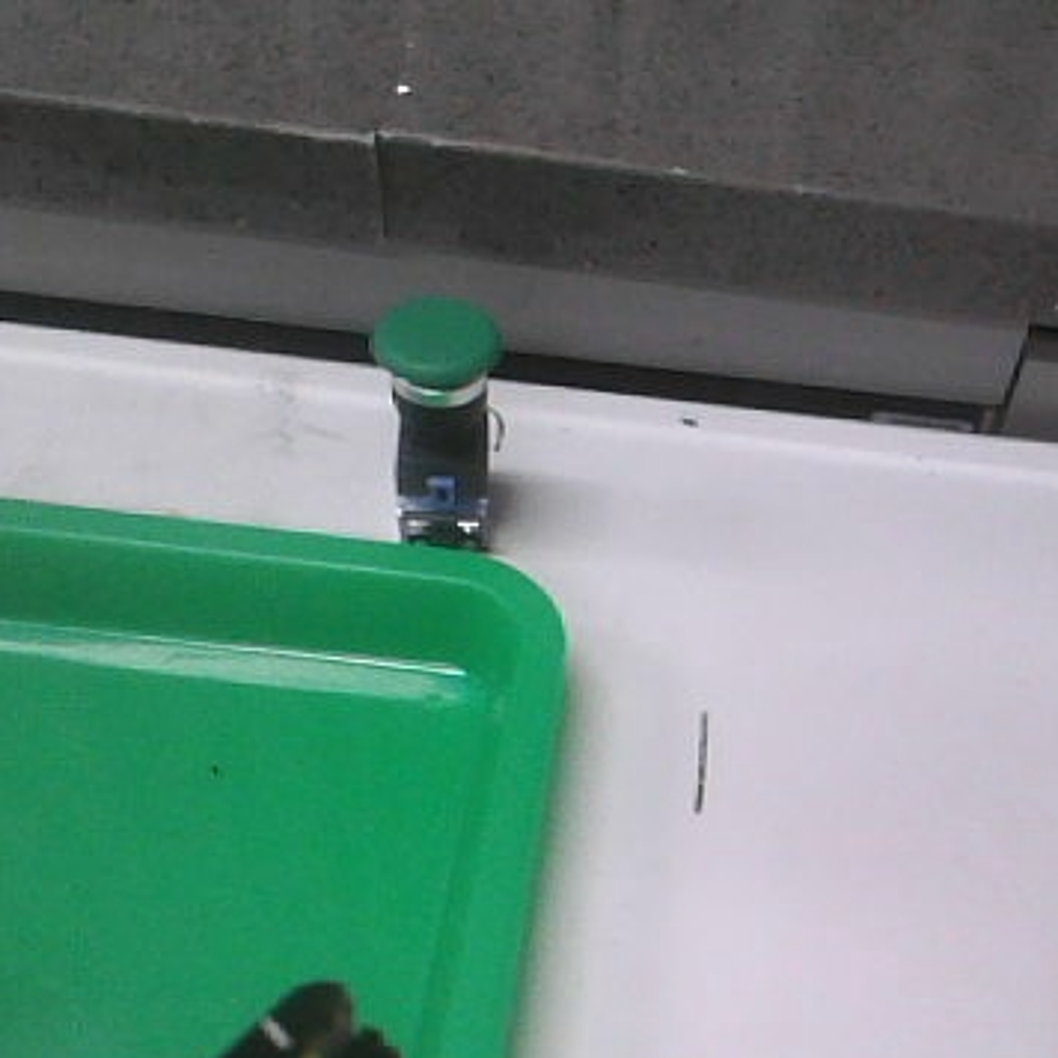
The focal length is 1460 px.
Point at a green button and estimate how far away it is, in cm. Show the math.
Location: (441, 343)
Endpoints: (372, 343), (500, 343)
Size in pixels = 500 - 372 = 128 px
Real size ≈ 3.7 cm
Depth = focal length × real size / size in pixels = 1460 × 3.7 / 128 = 42.2 cm
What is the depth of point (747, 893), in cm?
41.2
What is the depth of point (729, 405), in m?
0.554
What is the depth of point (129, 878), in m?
0.392
